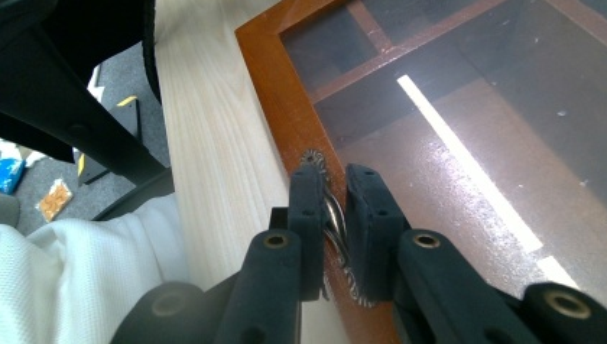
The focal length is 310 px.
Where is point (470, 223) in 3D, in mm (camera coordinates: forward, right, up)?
(152, 81, -25)

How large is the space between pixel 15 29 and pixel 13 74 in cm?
6.8

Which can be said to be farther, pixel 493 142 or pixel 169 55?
pixel 169 55

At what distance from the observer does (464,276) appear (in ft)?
0.196

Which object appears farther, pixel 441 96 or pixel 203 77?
pixel 203 77

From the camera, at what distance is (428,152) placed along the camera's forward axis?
0.576 feet

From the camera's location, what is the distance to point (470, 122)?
0.570ft

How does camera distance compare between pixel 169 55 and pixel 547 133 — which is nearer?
pixel 547 133

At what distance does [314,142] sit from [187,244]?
0.114 metres

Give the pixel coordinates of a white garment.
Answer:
(64,288)

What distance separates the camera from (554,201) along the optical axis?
137mm

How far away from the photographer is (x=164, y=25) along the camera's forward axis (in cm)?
32.1

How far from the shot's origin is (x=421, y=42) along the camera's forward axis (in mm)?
197

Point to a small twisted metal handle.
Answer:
(331,216)

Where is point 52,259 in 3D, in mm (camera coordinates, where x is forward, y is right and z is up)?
(283, -229, -80)

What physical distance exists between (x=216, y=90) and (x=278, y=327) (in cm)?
23.7

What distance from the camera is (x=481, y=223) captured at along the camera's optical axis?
0.488ft

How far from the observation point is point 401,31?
20.6 cm

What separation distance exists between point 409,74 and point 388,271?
14.8cm
